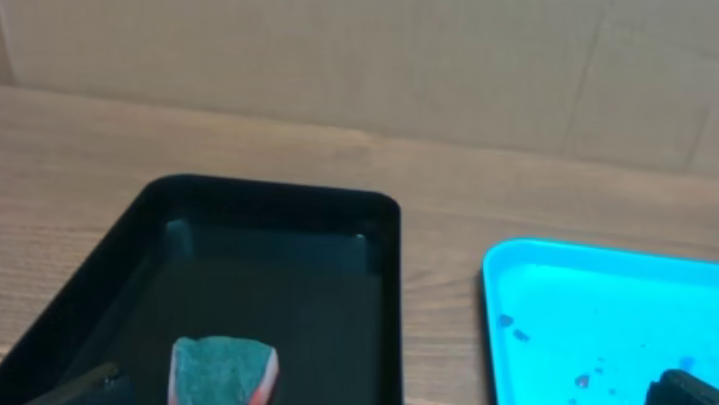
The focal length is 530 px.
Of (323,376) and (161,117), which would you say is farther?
(161,117)

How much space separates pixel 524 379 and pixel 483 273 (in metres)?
0.086

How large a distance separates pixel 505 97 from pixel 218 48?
13.04 inches

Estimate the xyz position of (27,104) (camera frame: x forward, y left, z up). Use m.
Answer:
(0.617, 0.370, 0.110)

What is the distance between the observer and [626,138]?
0.596 meters

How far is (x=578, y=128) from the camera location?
59.9 cm

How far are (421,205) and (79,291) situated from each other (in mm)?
282

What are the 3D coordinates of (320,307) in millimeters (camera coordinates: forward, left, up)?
(356, 25, -70)

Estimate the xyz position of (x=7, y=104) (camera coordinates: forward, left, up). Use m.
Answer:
(0.612, 0.388, 0.109)

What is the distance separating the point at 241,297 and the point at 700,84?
529 mm

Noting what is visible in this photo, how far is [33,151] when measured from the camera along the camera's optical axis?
1.711 feet

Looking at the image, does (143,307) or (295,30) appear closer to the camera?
(143,307)

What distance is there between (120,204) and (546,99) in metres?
0.447

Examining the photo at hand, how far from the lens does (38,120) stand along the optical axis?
0.581 m

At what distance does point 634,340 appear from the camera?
1.130ft

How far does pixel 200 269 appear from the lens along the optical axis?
380 millimetres

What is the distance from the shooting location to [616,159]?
2.001ft

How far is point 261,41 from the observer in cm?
60.8

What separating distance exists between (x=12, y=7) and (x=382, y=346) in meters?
0.601

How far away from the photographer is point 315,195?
1.340ft

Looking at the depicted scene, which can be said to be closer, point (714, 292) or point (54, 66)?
point (714, 292)

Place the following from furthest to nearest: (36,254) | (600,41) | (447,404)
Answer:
(600,41), (36,254), (447,404)

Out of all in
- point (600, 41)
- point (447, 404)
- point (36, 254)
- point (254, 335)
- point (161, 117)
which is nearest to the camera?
point (447, 404)
